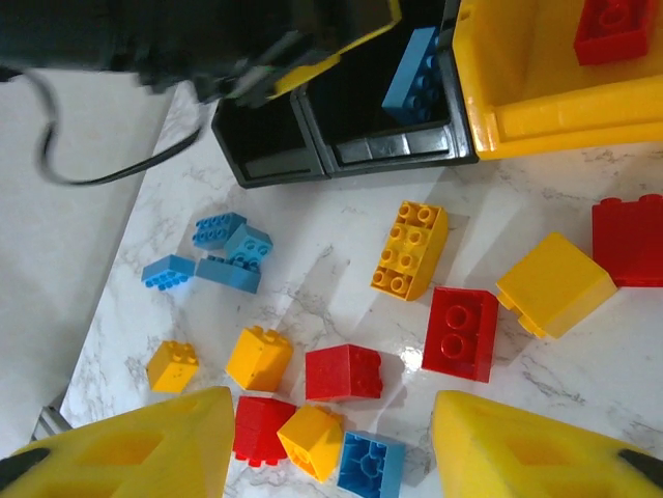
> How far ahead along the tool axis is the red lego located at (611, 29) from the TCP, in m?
0.181 m
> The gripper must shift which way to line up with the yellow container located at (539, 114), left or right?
right
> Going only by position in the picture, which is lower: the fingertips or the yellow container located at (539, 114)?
the fingertips
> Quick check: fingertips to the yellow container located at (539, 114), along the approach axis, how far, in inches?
5.9 in
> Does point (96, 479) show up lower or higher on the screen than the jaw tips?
lower
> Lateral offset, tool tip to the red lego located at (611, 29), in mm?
149 mm to the right
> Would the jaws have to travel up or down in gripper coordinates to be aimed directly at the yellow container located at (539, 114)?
up
